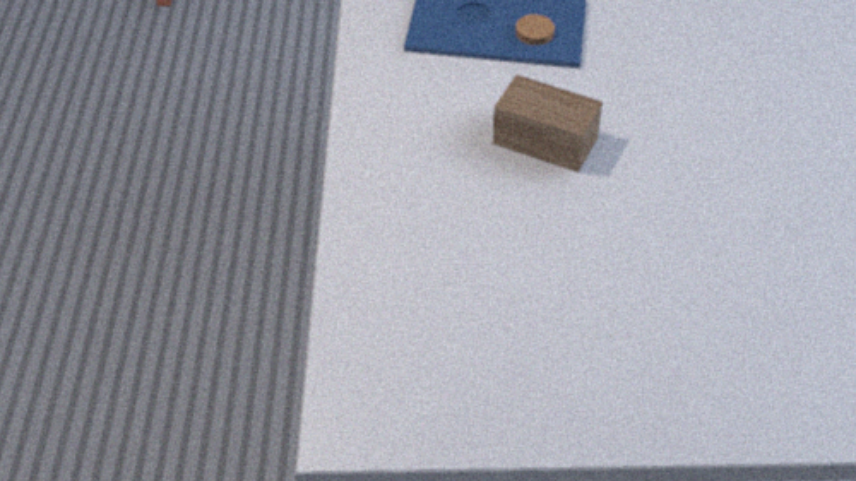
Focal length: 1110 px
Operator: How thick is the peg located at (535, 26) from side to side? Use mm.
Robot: 44
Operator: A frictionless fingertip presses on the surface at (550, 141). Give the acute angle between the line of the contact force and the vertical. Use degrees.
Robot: 90
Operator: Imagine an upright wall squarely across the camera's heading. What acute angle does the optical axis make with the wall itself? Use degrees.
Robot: 42
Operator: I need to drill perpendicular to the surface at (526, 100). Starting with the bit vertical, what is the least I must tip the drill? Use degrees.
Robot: 0
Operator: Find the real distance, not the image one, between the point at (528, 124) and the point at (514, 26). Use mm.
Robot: 211
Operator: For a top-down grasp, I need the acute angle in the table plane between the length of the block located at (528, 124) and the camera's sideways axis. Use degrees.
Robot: 26
